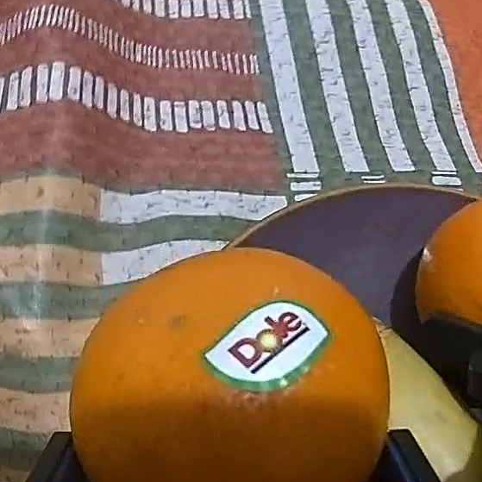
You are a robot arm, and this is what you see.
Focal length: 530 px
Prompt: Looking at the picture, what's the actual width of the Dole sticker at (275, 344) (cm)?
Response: 1.4 cm

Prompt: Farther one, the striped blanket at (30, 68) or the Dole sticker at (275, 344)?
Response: the striped blanket

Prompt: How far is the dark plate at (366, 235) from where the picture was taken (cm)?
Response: 17.3 cm

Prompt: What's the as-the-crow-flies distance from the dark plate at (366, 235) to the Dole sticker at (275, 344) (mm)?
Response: 96 mm

